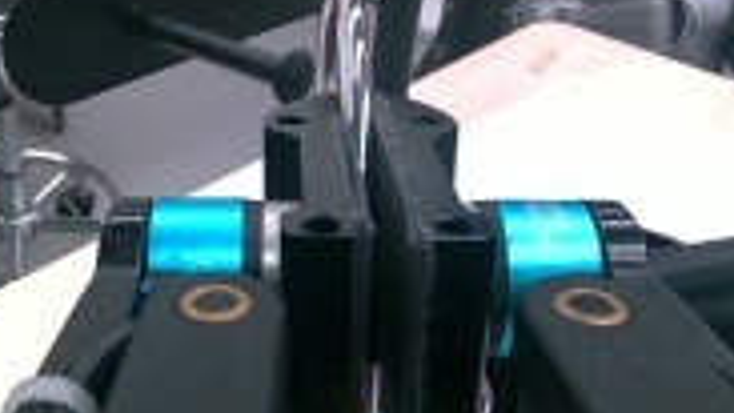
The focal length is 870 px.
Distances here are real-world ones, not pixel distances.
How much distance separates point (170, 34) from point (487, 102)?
1.408 ft

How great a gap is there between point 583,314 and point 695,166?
0.447 meters

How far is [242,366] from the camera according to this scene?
0.220ft

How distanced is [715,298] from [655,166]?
239 mm

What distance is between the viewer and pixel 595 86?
56.3cm

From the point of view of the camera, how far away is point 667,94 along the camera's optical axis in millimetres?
591

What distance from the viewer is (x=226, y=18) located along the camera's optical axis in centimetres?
17.3

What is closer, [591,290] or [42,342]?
[591,290]

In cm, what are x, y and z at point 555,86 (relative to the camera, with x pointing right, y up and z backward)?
(11.7, 7.6, -55.9)

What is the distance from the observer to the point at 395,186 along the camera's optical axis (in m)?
0.093

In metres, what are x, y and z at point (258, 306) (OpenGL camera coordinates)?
(-0.009, -0.009, -0.075)

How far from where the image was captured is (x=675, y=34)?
73.58 inches

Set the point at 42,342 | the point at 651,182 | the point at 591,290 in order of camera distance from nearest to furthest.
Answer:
the point at 591,290, the point at 42,342, the point at 651,182

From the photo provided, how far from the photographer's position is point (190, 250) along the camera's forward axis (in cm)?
8.8

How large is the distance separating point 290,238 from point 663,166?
438mm

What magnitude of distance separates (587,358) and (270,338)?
25 mm

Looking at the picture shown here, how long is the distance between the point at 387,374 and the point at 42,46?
3.49 inches

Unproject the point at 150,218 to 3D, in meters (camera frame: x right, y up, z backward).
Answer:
(-0.023, -0.001, -0.091)

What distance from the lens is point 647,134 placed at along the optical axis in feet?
1.703

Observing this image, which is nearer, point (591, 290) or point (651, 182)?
point (591, 290)

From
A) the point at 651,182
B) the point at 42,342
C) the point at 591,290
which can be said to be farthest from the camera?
the point at 651,182

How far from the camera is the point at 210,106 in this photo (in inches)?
70.07
